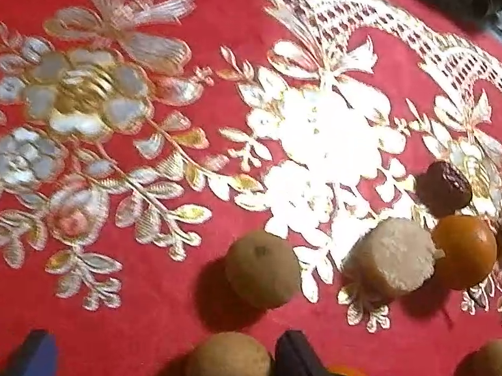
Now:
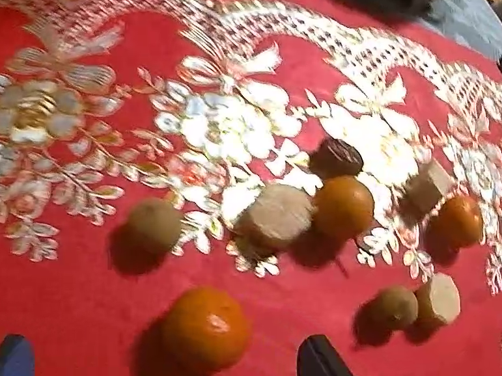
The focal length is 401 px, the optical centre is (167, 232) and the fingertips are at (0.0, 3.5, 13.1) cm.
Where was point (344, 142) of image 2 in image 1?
[451, 166]
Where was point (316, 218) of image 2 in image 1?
[439, 264]
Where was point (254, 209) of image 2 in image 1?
[377, 251]
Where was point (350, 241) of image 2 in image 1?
[463, 288]
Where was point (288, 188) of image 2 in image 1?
[408, 224]
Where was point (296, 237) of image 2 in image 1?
[419, 287]
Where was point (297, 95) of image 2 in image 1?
[399, 104]
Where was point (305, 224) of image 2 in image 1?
[429, 271]
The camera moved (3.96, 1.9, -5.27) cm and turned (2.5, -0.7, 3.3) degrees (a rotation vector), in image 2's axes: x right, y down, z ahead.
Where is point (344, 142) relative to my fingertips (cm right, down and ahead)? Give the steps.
Same point in image 1: (451, 166)
Lens distortion: too large to triangulate
Depth ≈ 20.8 cm
Right of the camera ≈ 10.1 cm
Down from the camera ≈ -5.2 cm
Offset = (right, down, depth) - fingertips = (10.1, -5.2, 20.8) - (0.0, 3.5, 13.1) = (10.1, -8.7, 7.7) cm
Between the fingers? no
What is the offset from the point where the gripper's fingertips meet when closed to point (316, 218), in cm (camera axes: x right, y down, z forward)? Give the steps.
Same point in image 1: (439, 264)
Lens distortion: too large to triangulate
Depth ≈ 18.7 cm
Right of the camera ≈ 7.3 cm
Down from the camera ≈ -0.7 cm
Offset = (right, down, depth) - fingertips = (7.3, -0.7, 18.7) - (0.0, 3.5, 13.1) = (7.3, -4.2, 5.6) cm
Between the fingers? no
